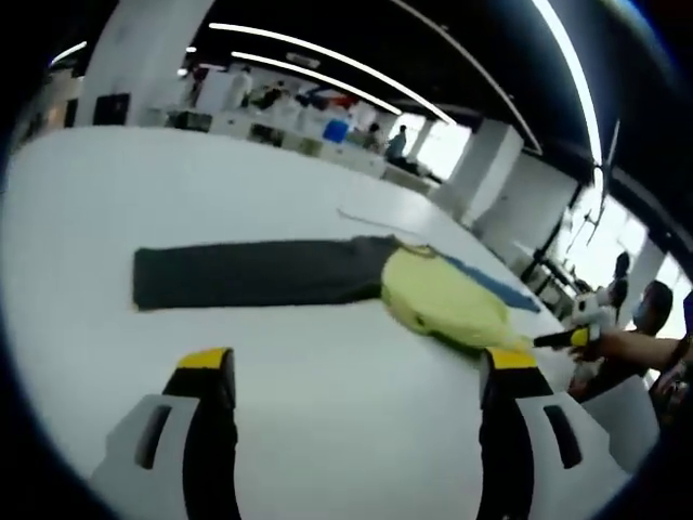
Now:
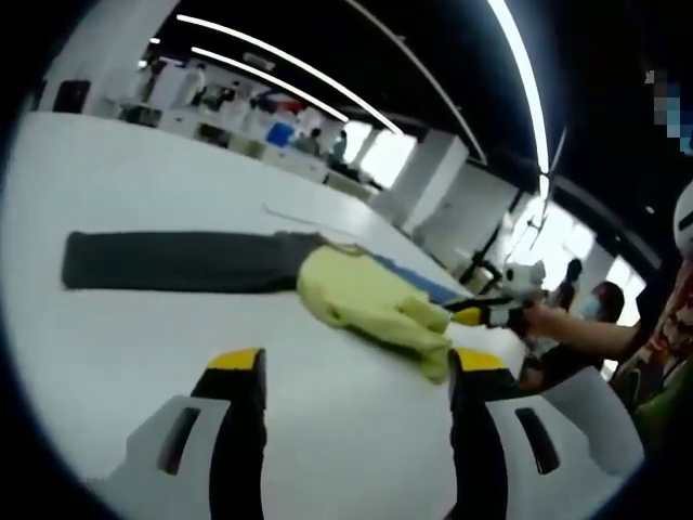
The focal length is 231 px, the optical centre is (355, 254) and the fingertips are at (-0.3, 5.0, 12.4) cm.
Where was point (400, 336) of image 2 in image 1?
[481, 341]
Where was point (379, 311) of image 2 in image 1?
[460, 316]
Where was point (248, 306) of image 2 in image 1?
[336, 317]
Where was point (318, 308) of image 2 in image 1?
[404, 316]
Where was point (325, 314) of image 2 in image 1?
[411, 322]
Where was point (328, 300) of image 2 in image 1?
[413, 307]
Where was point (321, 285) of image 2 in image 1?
[404, 292]
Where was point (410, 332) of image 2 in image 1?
[489, 335]
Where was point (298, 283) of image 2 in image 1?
[383, 291]
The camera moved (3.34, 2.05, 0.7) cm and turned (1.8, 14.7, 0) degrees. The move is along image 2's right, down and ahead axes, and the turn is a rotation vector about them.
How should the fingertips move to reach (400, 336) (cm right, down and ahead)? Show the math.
In image 1: (481, 341)
Lens distortion: too large to triangulate
Estimated depth ~ 26.7 cm
Right of the camera ~ 5.5 cm
Down from the camera ~ 10.1 cm
From the fingertips = (right, down, depth) - fingertips = (5.5, 10.1, 26.7) - (-0.3, 5.0, 12.4) = (5.8, 5.1, 14.3) cm
Would the fingertips close on that exact spot? no
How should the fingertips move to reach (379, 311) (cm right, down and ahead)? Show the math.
In image 1: (460, 316)
Lens distortion: too large to triangulate
Estimated depth ~ 29.1 cm
Right of the camera ~ 3.1 cm
Down from the camera ~ 7.4 cm
From the fingertips = (right, down, depth) - fingertips = (3.1, 7.4, 29.1) - (-0.3, 5.0, 12.4) = (3.4, 2.4, 16.7) cm
Would the fingertips close on that exact spot? no
